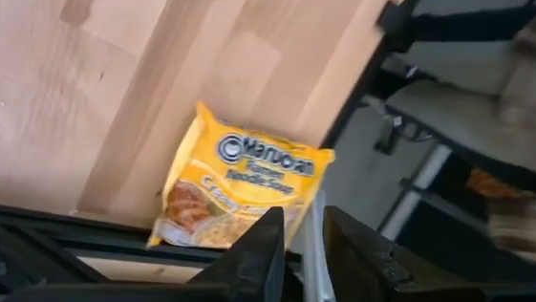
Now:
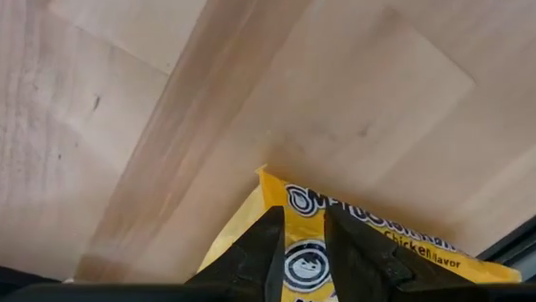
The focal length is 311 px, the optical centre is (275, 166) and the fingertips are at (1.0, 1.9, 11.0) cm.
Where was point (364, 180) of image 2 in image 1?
[245, 109]
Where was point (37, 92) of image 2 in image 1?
[68, 71]
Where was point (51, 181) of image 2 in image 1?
[68, 129]
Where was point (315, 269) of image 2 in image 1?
[236, 150]
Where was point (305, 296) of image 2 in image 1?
[233, 166]
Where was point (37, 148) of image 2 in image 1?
[63, 107]
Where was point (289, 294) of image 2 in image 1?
[223, 165]
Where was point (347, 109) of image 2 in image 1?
[228, 69]
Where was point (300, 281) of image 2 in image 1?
[229, 157]
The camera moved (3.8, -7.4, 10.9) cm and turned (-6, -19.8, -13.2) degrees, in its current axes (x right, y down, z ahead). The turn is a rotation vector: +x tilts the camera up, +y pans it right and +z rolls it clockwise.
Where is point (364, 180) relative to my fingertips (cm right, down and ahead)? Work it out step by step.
In image 1: (245, 109)
Lens distortion: small
Without the rotation = (245, 109) rotated by (6, 19.8, 13.2) degrees = (373, 79)
Disparity in y = 79 − 180 = -101 px
Pixels from centre = 79 − 166 = -87 px
Depth = (focal length × move down − pixels from centre × move ahead) ÷ disparity = (311 × (-7.4) − (-87) × 10.9) ÷ (-101) = (-2301.4 − (-948.3)) ÷ (-101) = -1353.1 ÷ (-101) = 13.4 cm
Right of the camera = (x − centre x) × depth ÷ focal length = (364 − 275) × 13.4 ÷ 311 = 3.8 cm
Down from the camera = (y − centre y) × depth ÷ focal length = (180 − 166) × 13.4 ÷ 311 = 0.6 cm
From the fingertips = (right, down, depth) − fingertips = (3.8, 0.6, 13.4) − (1.0, 1.9, 11.0) = (2.8, -1.3, 2.4) cm
Would the fingertips close on that exact spot? no
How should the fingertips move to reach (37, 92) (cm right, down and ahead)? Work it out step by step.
In image 1: (68, 71)
Lens distortion: small
Without the rotation = (68, 71) rotated by (6, 19.8, 13.2) degrees = (219, 20)
Disparity in x = 219 − 37 = 182 px
Pixels from centre = 219 − 275 = -56 px
Depth = (focal length × move right − pixels from centre × move ahead) ÷ disparity = (311 × 3.8 − (-56) × 10.9) ÷ 182 = (1181.8 − (-610.4)) ÷ 182 = 1792.2 ÷ 182 = 9.8 cm
Right of the camera ≈ -7.7 cm
Down from the camera ≈ -2.4 cm
From the fingertips = (right, down, depth) − fingertips = (-7.7, -2.4, 9.8) − (1.0, 1.9, 11.0) = (-8.7, -4.3, -1.2) cm
Would the fingertips close on that exact spot? no
